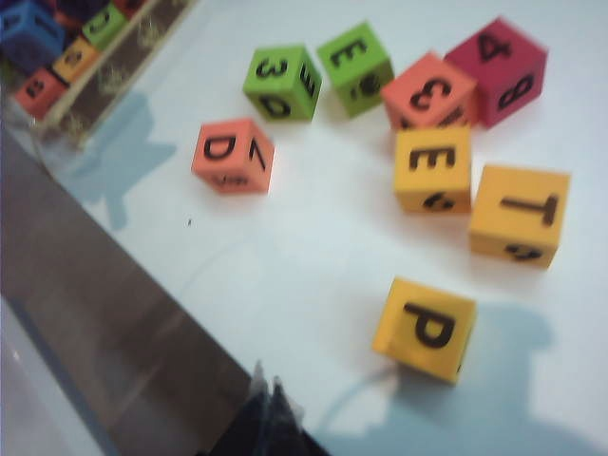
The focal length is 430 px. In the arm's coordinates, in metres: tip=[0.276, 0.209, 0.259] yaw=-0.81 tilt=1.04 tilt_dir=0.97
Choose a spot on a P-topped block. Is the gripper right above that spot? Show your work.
P-topped block: at (425, 327)
Going straight down, the gripper lands at: (412, 425)
Gap right in the picture ~ 0.019 m
Gap up in the picture ~ 0.054 m
Picture right, in the arm's axes = (cos(yaw), sin(yaw)) = (cos(-0.81), sin(-0.81)) = (0.689, -0.724)
Picture up, in the arm's axes = (-sin(yaw), cos(yaw)) = (0.724, 0.689)
Move = gap right * picture right + gap up * picture up = 0.019 * (0.689, -0.724) + 0.054 * (0.724, 0.689) = (0.052, 0.023) m
Target = tip + move = (0.276, 0.209) + (0.052, 0.023) = (0.328, 0.232) m
Distance to move = sqrt(0.052**2 + 0.023**2) = 0.057 m
Lined up (within 0.02 m)? 0.057 >= 0.02, so no
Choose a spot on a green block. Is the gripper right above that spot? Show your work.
Green block: at (355, 61)
Going straight down, the gripper lands at: (412, 425)
Gap right in the picture ~ -0.016 m
Gap up in the picture ~ 0.276 m
Picture right, in the arm's axes = (cos(yaw), sin(yaw)) = (cos(-0.81), sin(-0.81)) = (0.689, -0.724)
Picture up, in the arm's axes = (-sin(yaw), cos(yaw)) = (0.724, 0.689)
Move = gap right * picture right + gap up * picture up = -0.016 * (0.689, -0.724) + 0.276 * (0.724, 0.689) = (0.189, 0.202) m
Target = tip + move = (0.276, 0.209) + (0.189, 0.202) = (0.465, 0.411) m
Distance to move = sqrt(0.189**2 + 0.202**2) = 0.277 m
Lined up (within 0.02 m)? 0.277 >= 0.02, so no
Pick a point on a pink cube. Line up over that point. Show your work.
Pink cube: at (505, 62)
Going straight down, the gripper lands at: (412, 425)
Gap right in the picture ~ 0.094 m
Gap up in the picture ~ 0.238 m
Picture right, in the arm's axes = (cos(yaw), sin(yaw)) = (cos(-0.81), sin(-0.81)) = (0.689, -0.724)
Picture up, in the arm's axes = (-sin(yaw), cos(yaw)) = (0.724, 0.689)
Move = gap right * picture right + gap up * picture up = 0.094 * (0.689, -0.724) + 0.238 * (0.724, 0.689) = (0.237, 0.096) m
Target = tip + move = (0.276, 0.209) + (0.237, 0.096) = (0.513, 0.305) m
Distance to move = sqrt(0.237**2 + 0.096**2) = 0.256 m
Already lined up (within 0.02 m)? 0.256 >= 0.02, so no
